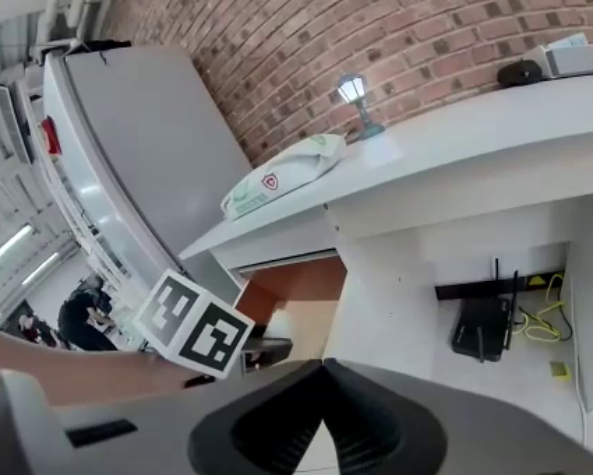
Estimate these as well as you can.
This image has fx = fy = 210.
> Need the farther of the spot at [138, 288] and the spot at [197, 373] from the camera. Answer in a sentence.
As for the spot at [138, 288] and the spot at [197, 373], the farther away is the spot at [138, 288].
> what is the distance from camera to the spot at [250, 87] minus the distance to the spot at [155, 334]
(Unit: centimetres) Answer in a sentence.
From the viewpoint, the spot at [250, 87] is farther than the spot at [155, 334] by approximately 61.0cm.
> Now determine: the spot at [226, 238] or the spot at [141, 292], which is farther from the camera? Answer in a sentence.
Checking the spot at [226, 238] against the spot at [141, 292], the farther from the camera turns out to be the spot at [141, 292].
> Give me the depth of the spot at [438, 275]. (Unit: centimetres) Answer in a sentence.
The spot at [438, 275] has a depth from the camera of 72.6cm.
> What is the direct line distance between the spot at [141, 292] and the spot at [226, 238]? (Unit: centimetres) Answer in a sentence.
Taking depth into account, the spot at [141, 292] and the spot at [226, 238] are 95.6cm apart.
